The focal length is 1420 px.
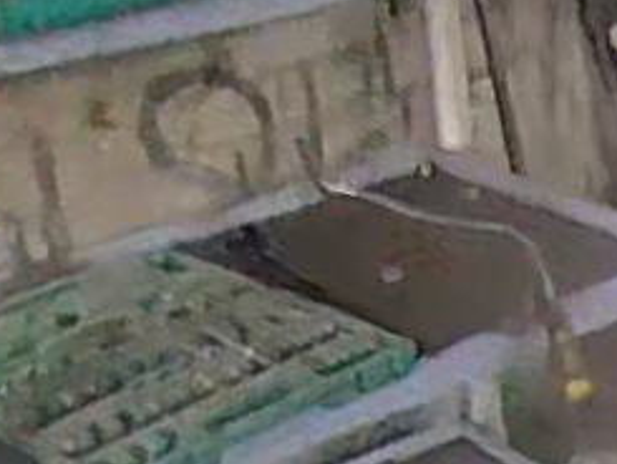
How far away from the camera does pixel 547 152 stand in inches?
74.81

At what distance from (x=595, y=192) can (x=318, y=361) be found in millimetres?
946

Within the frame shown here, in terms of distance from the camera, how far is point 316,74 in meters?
1.664

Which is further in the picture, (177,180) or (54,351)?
(177,180)

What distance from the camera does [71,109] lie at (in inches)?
56.78

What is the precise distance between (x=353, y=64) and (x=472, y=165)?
20.7 cm

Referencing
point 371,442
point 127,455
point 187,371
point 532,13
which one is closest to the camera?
point 127,455

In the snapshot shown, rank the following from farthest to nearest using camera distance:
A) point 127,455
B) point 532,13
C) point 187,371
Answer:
point 532,13
point 187,371
point 127,455

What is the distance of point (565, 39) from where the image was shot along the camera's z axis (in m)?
1.868

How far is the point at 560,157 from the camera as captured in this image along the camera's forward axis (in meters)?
1.913

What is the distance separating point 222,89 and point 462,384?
1.404 feet

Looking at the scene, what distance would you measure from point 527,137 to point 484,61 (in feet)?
0.947

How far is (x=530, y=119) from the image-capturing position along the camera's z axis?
1.876m

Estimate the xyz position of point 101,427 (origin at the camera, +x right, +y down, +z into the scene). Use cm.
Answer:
(-14.3, 13.6, 100.8)

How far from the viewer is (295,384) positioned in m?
1.077

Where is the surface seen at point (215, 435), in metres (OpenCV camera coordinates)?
(-0.066, 0.144, 1.028)

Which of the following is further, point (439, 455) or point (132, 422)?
point (439, 455)

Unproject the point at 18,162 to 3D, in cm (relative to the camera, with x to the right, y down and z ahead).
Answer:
(-28.6, -6.9, 142.2)

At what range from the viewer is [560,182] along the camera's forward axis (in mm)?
1913

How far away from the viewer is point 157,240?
1391mm

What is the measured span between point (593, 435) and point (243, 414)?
2.376ft

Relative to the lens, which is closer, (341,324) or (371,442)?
(341,324)
